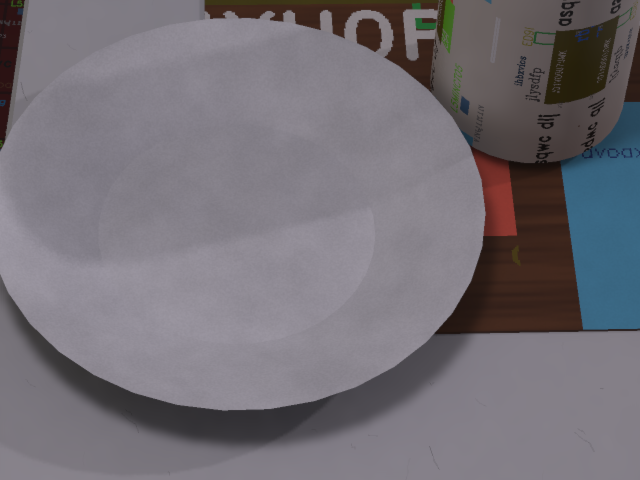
Estimate depth: the point at <446, 33>. 84.9cm.
distance from camera to the plate at pixel <237, 214>? Roughly 85.3cm from the viewpoint.
Is the separation between the point at <5, 185> and the camera under 150cm? Return a boolean. True
Depth reading at the point at <32, 239>? It's roughly 83.0cm from the lens.
Estimate the camera's range to the point at <366, 129>. Roughly 87.1cm from the viewpoint.
Please tell me the depth of the point at <601, 128> as seen from the camera. About 86.9cm.
